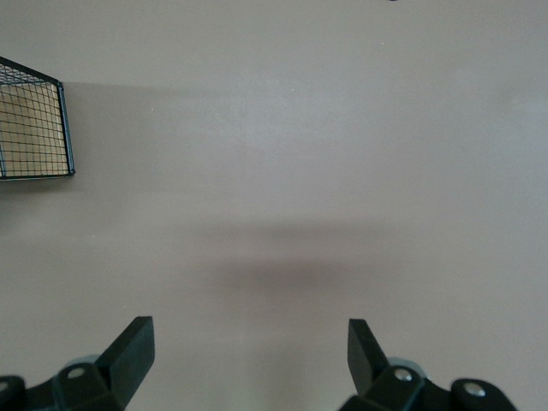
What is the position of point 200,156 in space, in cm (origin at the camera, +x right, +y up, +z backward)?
(-12.9, 8.6, -56.5)

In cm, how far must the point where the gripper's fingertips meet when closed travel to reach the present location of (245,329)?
47.5

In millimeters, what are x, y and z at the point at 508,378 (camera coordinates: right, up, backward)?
(438, -325, -621)

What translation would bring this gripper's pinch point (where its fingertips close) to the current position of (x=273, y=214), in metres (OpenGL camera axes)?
(0.006, 0.046, -0.414)

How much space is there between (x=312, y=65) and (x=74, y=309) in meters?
0.604

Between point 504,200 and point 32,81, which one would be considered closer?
point 32,81

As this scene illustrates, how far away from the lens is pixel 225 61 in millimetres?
544

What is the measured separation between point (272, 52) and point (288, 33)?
1.53 inches

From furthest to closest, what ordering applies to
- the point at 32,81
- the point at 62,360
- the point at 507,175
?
the point at 62,360 → the point at 507,175 → the point at 32,81

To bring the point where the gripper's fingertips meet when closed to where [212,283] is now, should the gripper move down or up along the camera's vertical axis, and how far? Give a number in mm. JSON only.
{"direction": "down", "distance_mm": 79}

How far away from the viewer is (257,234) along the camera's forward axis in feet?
1.912

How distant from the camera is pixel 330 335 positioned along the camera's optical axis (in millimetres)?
608

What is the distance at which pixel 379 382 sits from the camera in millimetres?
103

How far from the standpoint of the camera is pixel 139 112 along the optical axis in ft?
1.822

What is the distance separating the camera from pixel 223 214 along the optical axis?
22.76 inches

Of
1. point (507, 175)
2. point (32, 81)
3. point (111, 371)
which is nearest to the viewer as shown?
point (111, 371)

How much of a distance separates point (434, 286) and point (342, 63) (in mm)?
422

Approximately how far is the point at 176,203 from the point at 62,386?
49.3 centimetres

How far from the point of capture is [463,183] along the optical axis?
0.571 meters

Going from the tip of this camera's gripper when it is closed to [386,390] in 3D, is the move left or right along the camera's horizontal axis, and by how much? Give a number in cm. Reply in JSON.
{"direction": "right", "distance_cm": 4.4}

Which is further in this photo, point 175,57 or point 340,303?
point 340,303

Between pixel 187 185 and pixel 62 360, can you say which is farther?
pixel 62 360

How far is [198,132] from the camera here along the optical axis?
22.04 inches

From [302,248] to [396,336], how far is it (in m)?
0.244

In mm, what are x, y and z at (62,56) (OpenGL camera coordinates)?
(-354, 249, -543)

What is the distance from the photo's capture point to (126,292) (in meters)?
0.597

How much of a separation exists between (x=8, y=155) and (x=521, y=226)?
890 mm
